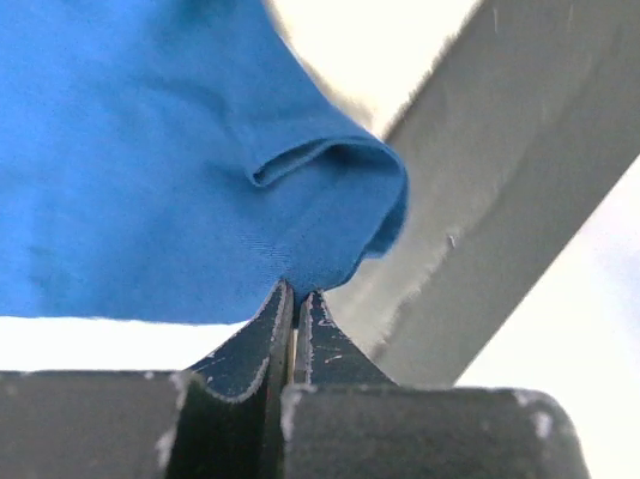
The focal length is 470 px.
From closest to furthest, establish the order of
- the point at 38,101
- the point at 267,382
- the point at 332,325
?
1. the point at 267,382
2. the point at 332,325
3. the point at 38,101

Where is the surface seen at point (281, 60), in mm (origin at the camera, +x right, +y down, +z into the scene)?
(-17, -77, 202)

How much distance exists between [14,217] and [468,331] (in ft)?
0.79

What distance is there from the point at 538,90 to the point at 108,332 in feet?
0.85

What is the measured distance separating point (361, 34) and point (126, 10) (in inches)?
4.10

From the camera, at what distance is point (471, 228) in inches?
9.75

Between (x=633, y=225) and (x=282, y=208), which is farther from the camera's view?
(x=633, y=225)

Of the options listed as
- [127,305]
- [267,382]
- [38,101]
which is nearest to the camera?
[267,382]

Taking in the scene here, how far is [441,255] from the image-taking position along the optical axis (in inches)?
9.89

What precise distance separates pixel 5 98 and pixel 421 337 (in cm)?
23.7

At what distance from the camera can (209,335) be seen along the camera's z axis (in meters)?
0.26

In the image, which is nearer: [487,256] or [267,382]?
[267,382]

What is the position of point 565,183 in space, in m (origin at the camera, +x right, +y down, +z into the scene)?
(0.128, -0.029, 0.243)

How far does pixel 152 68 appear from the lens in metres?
0.21

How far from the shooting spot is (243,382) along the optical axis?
0.239 feet

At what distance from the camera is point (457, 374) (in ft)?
0.90

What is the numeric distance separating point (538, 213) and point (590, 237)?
0.114 feet

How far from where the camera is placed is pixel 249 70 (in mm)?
204

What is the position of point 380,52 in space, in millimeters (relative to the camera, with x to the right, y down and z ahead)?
(29, -89, 221)

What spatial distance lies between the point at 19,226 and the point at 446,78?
215 millimetres

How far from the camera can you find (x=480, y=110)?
0.23m

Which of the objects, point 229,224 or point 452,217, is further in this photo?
point 452,217

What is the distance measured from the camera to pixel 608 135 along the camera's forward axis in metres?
0.24
